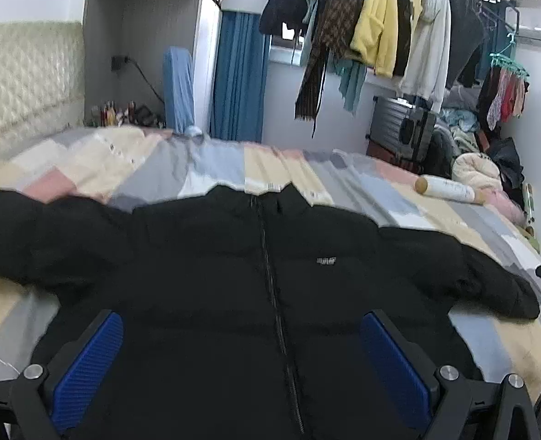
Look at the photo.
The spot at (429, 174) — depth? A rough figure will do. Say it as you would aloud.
one hundred eighty-seven centimetres
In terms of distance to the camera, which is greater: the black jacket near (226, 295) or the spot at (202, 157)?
the spot at (202, 157)
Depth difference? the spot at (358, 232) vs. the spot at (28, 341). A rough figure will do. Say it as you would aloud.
twenty-nine centimetres
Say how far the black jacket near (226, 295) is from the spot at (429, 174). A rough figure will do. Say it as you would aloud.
two hundred three centimetres
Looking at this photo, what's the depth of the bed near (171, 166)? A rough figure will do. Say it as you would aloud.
seventy-two centimetres
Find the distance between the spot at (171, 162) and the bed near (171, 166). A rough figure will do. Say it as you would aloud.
three centimetres
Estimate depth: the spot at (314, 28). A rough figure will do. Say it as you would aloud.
one hundred thirty-seven centimetres
